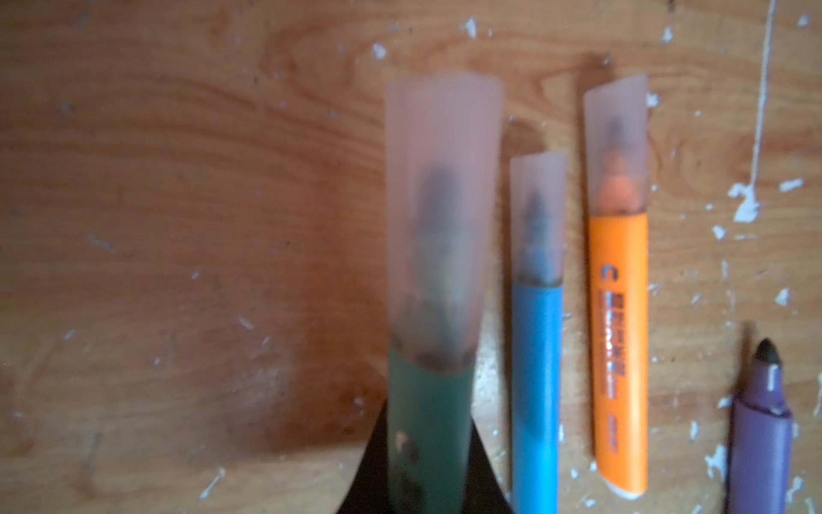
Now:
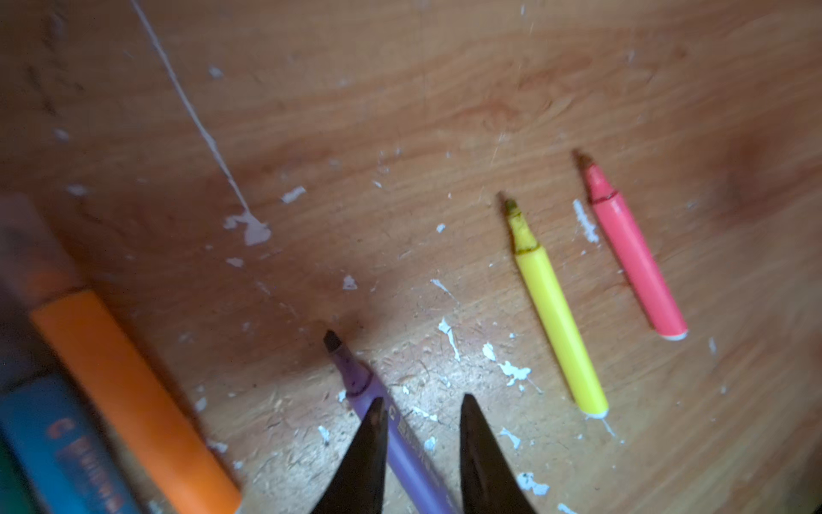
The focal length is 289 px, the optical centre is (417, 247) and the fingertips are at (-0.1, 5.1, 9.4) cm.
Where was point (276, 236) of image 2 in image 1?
[758, 221]
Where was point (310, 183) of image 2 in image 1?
[808, 179]
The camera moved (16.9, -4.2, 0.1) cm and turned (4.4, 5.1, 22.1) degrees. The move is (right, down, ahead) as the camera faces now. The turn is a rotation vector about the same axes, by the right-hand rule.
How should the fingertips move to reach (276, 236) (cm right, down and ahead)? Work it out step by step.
Same point in image 1: (758, 221)
Lens distortion: small
With the camera's turn undone = (758, 221) rotated by (-4.4, -5.1, -22.1) degrees = (671, 136)
Disparity in x = 671 - 276 = 395 px
Pixels from centre = 671 - 417 = 254 px
Depth = (focal length * move right - pixels from centre * move ahead) / disparity = (289 * 16.9 - 254 * 0.1) / 395 = (4884.1 - 25.4) / 395 = 4858.7 / 395 = 12.3 cm
Right of the camera = (x - centre x) * depth / focal length = (276 - 417) * 12.3 / 289 = -6.0 cm
Down from the camera = (y - centre y) * depth / focal length = (236 - 247) * 12.3 / 289 = -0.5 cm
From the fingertips = (right, down, depth) - fingertips = (-6.0, -0.5, 12.3) - (-0.1, 5.1, 9.4) = (-5.9, -5.6, 2.9) cm
Is that point where the fingertips would close? no
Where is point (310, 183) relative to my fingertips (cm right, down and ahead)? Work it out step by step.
Same point in image 1: (808, 179)
Lens distortion: small
With the camera's turn undone = (808, 179) rotated by (-4.4, -5.1, -22.1) degrees = (692, 88)
Disparity in x = 692 - 310 = 382 px
Pixels from centre = 692 - 417 = 275 px
Depth = (focal length * move right - pixels from centre * move ahead) / disparity = (289 * 16.9 - 275 * 0.1) / 382 = (4884.1 - 27.5) / 382 = 4856.6 / 382 = 12.7 cm
Right of the camera: about -4.7 cm
Down from the camera: about -2.6 cm
From the fingertips = (right, down, depth) - fingertips = (-4.7, -2.6, 12.7) - (-0.1, 5.1, 9.4) = (-4.6, -7.7, 3.3) cm
Is that point where the fingertips would close? no
